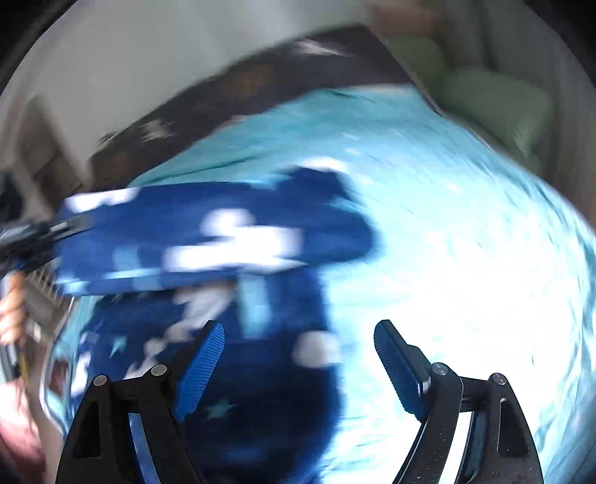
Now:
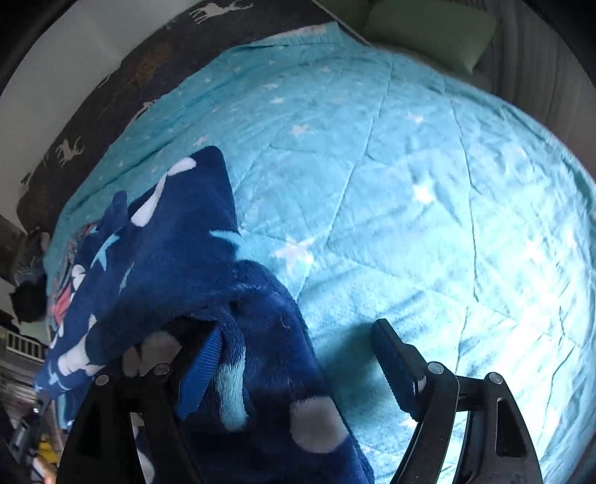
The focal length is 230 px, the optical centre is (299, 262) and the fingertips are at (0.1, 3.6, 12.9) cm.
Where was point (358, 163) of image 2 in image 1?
[398, 210]
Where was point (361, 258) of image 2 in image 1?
[388, 273]
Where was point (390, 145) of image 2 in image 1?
[426, 204]
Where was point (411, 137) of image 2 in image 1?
[443, 199]
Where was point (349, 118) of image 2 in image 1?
[401, 177]
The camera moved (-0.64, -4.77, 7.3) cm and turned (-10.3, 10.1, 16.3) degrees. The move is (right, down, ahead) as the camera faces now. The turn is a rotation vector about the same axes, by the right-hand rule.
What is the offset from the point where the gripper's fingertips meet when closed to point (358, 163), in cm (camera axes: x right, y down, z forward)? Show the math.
In image 1: (398, 210)
Lens distortion: too large to triangulate
Depth by eye ≈ 17.9 cm
Right of the camera ≈ 5.0 cm
Down from the camera ≈ -8.4 cm
From the fingertips = (right, down, depth) − fingertips = (5.0, -8.4, 17.9) − (0.1, 3.6, 12.9) = (4.9, -12.0, 5.0) cm
Between the fingers? no
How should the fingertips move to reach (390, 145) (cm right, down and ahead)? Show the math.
In image 1: (426, 204)
Lens distortion: too large to triangulate
Depth by eye ≈ 18.4 cm
Right of the camera ≈ 8.5 cm
Down from the camera ≈ -10.9 cm
From the fingertips = (right, down, depth) − fingertips = (8.5, -10.9, 18.4) − (0.1, 3.6, 12.9) = (8.4, -14.5, 5.5) cm
Between the fingers? no
